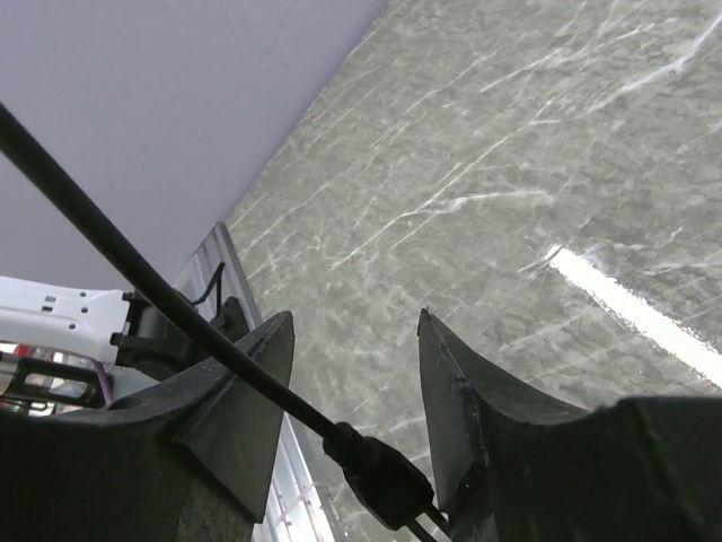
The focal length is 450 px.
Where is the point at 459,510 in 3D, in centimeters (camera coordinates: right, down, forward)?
(1.7, 4.5, 8.1)

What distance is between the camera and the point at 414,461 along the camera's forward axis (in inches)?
13.58

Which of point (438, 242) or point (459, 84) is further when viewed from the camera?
point (459, 84)

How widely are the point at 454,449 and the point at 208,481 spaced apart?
0.148ft

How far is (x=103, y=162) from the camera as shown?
0.638 m

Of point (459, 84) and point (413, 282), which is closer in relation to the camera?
point (413, 282)

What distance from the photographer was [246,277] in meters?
0.634

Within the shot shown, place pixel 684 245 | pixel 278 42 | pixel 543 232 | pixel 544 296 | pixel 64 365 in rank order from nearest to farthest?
pixel 684 245 < pixel 544 296 < pixel 543 232 < pixel 278 42 < pixel 64 365

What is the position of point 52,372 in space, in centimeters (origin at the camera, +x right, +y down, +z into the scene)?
(-53.2, 17.3, 73.5)

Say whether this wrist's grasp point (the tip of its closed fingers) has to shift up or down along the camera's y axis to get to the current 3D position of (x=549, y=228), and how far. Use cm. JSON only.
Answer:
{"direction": "up", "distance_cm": 5.0}

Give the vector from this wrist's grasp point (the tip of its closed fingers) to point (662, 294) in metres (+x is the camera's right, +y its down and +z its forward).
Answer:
(0.189, -0.003, 0.125)

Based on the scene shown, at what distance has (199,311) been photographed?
2.218 feet

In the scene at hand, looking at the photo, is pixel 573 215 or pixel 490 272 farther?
pixel 490 272

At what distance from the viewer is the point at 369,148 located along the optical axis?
1.799 ft

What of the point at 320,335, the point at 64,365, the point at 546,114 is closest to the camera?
the point at 546,114

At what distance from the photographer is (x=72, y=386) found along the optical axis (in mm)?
773

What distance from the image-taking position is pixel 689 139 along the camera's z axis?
29.9 centimetres

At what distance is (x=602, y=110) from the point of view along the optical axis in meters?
0.352

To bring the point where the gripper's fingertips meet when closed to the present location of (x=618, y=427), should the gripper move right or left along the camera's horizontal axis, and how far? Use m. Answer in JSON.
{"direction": "right", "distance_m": 0.025}

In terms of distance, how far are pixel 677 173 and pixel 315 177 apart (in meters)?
0.426

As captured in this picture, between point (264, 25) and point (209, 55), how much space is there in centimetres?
9.0

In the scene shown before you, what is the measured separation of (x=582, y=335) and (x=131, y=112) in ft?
2.081

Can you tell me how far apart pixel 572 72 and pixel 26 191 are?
70.4 cm

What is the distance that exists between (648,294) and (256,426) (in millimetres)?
271

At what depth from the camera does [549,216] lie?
348 millimetres

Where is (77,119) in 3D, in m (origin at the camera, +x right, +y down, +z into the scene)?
(-0.397, -0.203, 0.595)

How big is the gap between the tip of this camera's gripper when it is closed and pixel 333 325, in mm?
323
